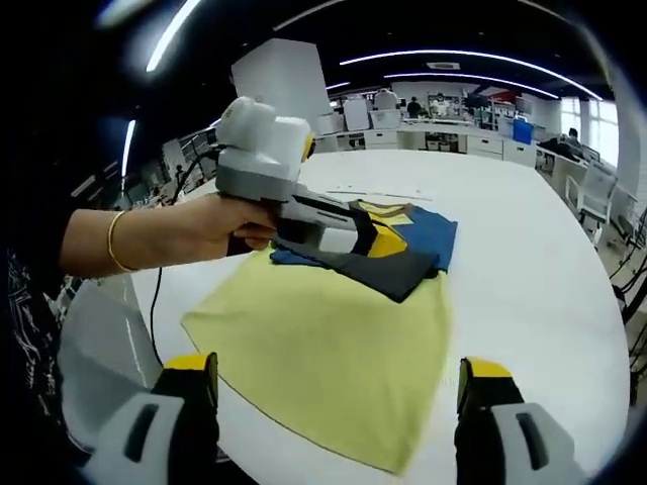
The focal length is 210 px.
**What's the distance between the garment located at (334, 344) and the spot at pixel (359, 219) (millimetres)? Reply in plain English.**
Best guess: 133 millimeters.

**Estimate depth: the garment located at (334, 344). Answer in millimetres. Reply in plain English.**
Around 217 millimeters.

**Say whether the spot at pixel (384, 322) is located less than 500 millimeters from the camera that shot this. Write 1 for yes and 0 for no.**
1

